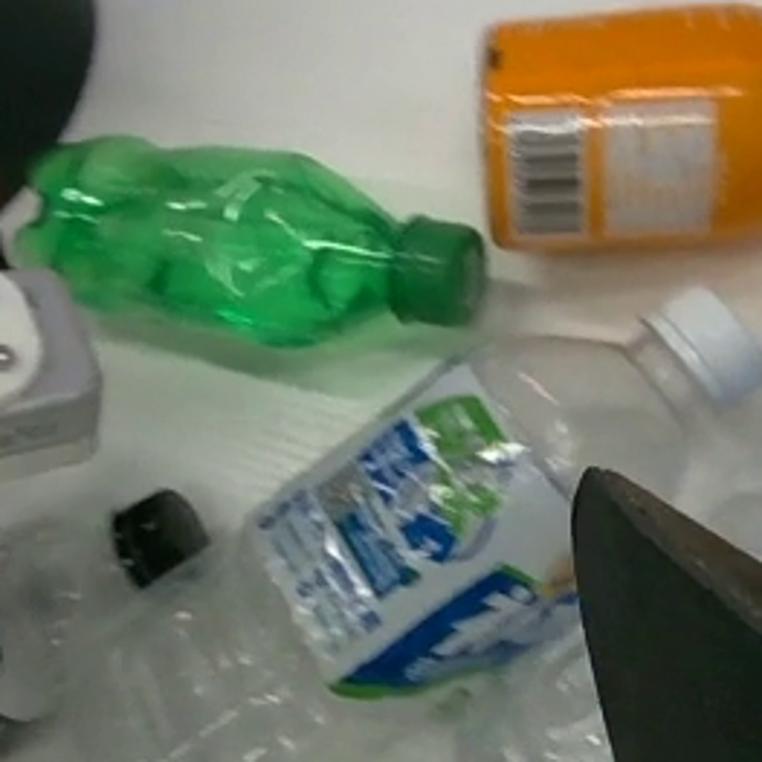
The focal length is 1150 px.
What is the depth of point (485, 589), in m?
0.26
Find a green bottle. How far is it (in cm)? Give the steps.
Pixel: (259, 247)
Edges: (237, 330), (273, 154)
Size in the image = √((273 − 237)² + (330 − 154)²) = 180 px
Real size ≈ 5.5 cm
Depth = focal length × real size / size in the image = 1150 × 5.5 / 180 = 35.1 cm
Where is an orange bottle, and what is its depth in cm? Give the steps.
Pixel: (670, 126)
Edges: (712, 8), (732, 239)
Size in the image = √((732 − 712)² + (239 − 8)²) = 232 px
Real size ≈ 5.9 cm
Depth = focal length × real size / size in the image = 1150 × 5.9 / 232 = 29.2 cm
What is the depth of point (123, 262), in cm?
36.8
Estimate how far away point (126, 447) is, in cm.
39.5
